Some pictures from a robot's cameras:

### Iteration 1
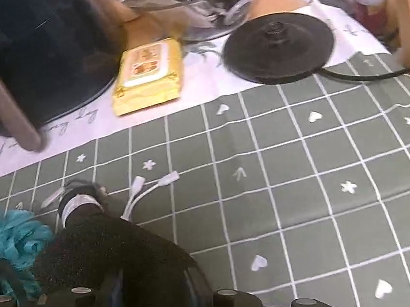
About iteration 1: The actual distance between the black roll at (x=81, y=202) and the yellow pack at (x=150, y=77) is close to 19.0 cm.

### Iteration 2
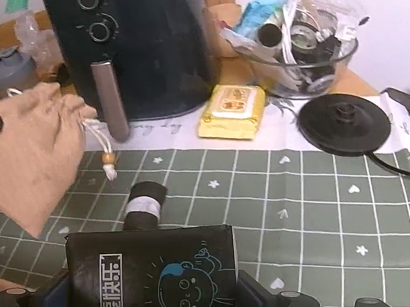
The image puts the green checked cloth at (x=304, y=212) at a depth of 41.9 cm.
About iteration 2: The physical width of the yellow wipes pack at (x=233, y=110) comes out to 9.2 cm.
